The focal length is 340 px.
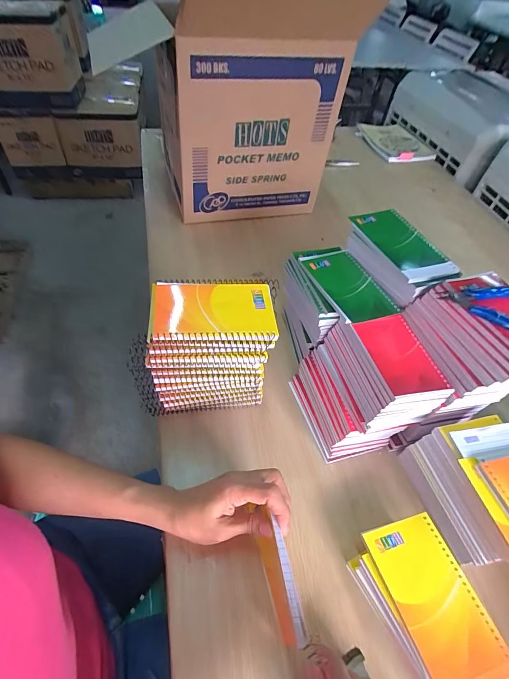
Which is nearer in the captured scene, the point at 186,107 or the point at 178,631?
the point at 178,631

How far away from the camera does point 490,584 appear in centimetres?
36.6

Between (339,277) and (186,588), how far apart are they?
417 millimetres

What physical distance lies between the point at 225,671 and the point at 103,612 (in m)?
0.19

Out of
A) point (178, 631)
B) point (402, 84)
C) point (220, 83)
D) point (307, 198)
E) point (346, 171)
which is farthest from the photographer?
point (402, 84)

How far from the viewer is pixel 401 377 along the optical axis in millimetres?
380

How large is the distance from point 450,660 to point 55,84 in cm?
304.0

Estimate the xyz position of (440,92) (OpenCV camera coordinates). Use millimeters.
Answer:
(640, -846, 1340)

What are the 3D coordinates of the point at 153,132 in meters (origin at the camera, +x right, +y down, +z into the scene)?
(-0.316, -0.623, 1.087)

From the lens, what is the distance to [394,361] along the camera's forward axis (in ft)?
1.29

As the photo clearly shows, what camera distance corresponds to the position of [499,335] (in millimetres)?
383

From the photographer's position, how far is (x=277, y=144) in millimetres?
714

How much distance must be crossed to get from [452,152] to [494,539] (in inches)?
43.95

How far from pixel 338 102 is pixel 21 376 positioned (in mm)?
1694

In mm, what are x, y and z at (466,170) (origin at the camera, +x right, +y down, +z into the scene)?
(594, -467, 1067)

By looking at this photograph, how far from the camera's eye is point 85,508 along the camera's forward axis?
322 mm

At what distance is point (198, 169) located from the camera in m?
0.69

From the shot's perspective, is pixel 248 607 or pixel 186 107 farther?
pixel 186 107

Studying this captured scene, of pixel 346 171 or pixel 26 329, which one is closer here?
pixel 346 171

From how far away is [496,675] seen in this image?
28.1cm

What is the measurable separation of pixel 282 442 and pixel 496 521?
231 mm

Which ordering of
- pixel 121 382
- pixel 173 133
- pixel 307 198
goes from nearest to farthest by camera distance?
pixel 173 133 < pixel 307 198 < pixel 121 382

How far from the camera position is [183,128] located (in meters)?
0.63
